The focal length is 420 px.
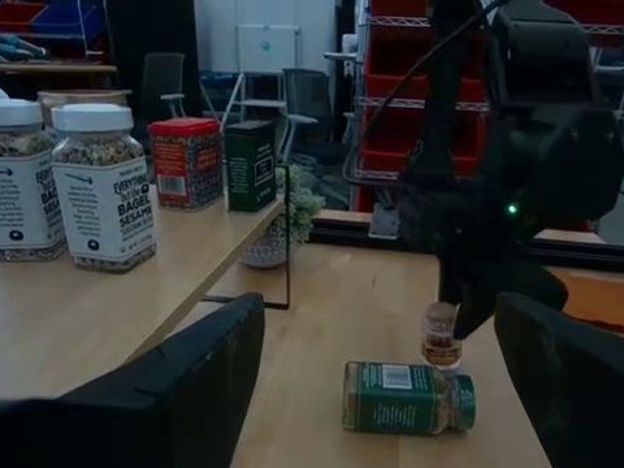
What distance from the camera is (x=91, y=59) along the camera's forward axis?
400.8 centimetres

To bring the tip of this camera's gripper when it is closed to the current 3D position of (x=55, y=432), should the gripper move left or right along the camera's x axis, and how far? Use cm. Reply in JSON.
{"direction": "left", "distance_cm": 4.3}

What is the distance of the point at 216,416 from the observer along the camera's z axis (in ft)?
0.26

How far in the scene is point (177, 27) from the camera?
3887 mm

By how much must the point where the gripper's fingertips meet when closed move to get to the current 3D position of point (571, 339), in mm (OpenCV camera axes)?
(30, 0, -34)

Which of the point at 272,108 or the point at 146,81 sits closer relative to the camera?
the point at 146,81

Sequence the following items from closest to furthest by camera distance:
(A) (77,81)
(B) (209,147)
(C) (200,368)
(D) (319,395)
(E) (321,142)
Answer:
1. (C) (200,368)
2. (D) (319,395)
3. (B) (209,147)
4. (E) (321,142)
5. (A) (77,81)

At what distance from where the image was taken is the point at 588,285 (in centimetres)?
56.8

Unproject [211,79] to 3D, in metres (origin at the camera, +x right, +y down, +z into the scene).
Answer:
(-1.225, -1.889, 5.271)

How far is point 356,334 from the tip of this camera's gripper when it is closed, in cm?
38.3

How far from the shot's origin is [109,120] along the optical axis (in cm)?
27.2

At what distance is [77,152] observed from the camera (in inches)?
10.61

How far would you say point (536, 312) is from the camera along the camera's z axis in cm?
8.7

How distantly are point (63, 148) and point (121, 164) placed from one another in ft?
0.11

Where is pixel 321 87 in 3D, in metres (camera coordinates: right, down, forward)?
(0.086, -1.210, 3.496)

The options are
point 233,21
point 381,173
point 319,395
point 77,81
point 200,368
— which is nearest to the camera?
point 200,368

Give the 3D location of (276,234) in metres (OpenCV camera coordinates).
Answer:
(-0.048, 0.001, 0.586)

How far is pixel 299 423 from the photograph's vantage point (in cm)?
35.8

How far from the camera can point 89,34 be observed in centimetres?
413.6

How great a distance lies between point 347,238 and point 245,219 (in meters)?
0.34

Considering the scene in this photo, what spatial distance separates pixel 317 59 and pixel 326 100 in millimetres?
1773

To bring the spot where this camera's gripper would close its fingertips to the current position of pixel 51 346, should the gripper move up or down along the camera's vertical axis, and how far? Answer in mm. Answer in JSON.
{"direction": "down", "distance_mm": 37}

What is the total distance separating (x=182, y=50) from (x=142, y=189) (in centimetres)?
408.8

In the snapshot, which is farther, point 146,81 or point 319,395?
point 146,81

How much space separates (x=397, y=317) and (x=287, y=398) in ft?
0.61

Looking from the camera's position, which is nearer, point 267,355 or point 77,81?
point 267,355

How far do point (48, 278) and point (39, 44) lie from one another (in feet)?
16.78
